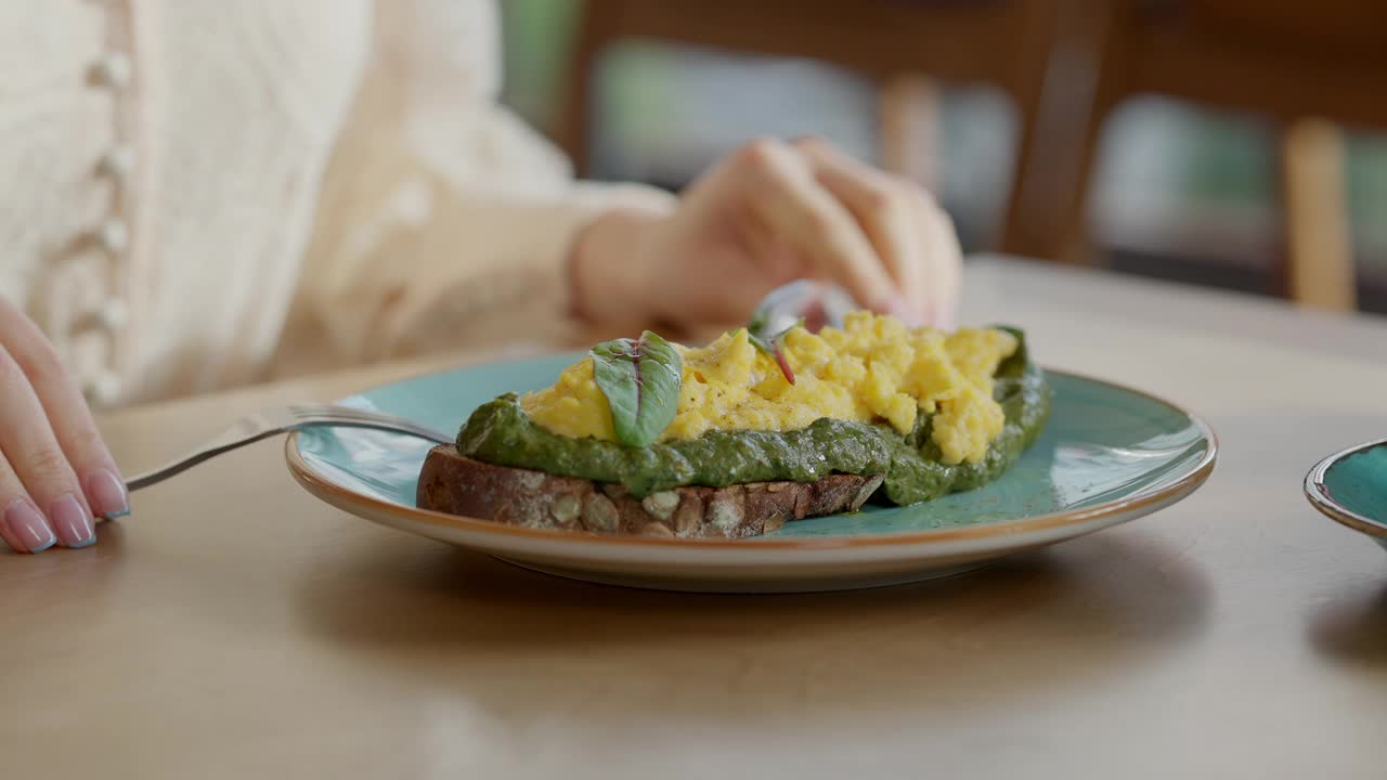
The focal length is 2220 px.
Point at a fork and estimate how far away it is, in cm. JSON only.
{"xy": [286, 424], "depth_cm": 68.0}
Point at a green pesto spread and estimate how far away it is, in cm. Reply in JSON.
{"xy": [770, 449], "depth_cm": 61.8}
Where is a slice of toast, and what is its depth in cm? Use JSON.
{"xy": [622, 507], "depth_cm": 60.2}
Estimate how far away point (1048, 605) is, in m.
0.609
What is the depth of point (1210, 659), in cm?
57.9
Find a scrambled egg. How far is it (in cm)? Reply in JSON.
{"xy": [817, 390], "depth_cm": 64.4}
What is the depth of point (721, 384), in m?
0.629
